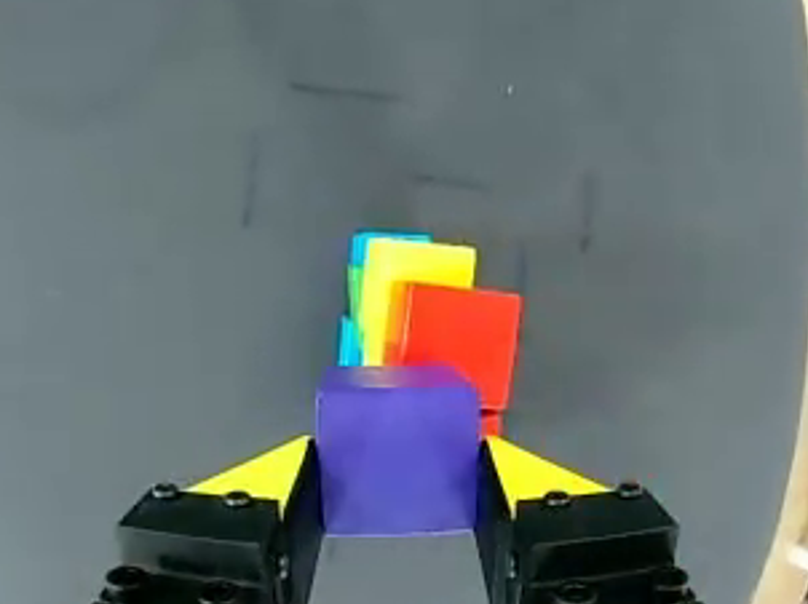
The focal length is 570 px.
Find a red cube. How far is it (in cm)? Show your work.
Position in the image: (440, 324)
Edge pixels: (390, 336), (514, 353)
Apparent size = sqrt((514 - 390)^2 + (353 - 336)^2) = 125 px
Real size ≈ 3.2 cm
Depth = focal length * real size / apparent size = 570 * 3.2 / 125 = 14.6 cm
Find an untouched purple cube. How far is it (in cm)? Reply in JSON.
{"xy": [397, 426], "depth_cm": 10.8}
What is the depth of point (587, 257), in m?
0.274
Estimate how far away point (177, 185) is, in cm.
24.0
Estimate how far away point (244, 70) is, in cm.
24.7
